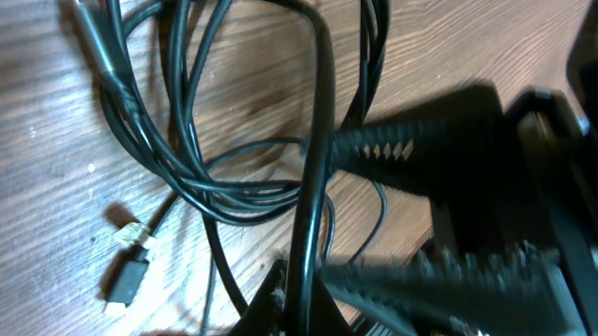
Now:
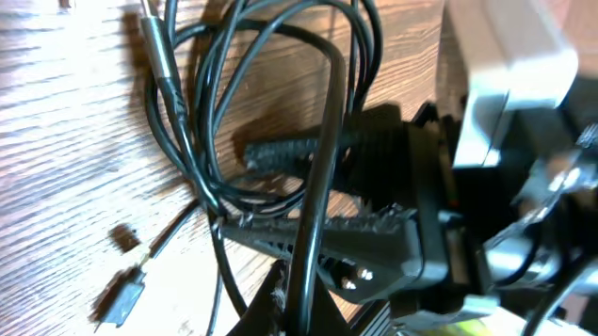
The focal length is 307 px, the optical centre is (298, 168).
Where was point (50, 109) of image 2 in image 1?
out of view
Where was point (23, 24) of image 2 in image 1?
out of view
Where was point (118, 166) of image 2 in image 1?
[63, 170]
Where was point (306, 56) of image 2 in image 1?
[284, 38]
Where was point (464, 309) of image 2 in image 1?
out of view
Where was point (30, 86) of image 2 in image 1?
out of view
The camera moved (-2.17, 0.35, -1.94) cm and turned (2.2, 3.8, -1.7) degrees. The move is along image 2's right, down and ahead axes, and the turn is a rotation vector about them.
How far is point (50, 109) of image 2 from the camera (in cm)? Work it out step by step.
Match in image 1: out of view, so can't triangulate
Depth by eye: about 10.9 cm
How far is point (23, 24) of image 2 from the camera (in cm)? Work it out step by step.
Match in image 1: out of view, so can't triangulate
Depth by eye: about 9.8 cm
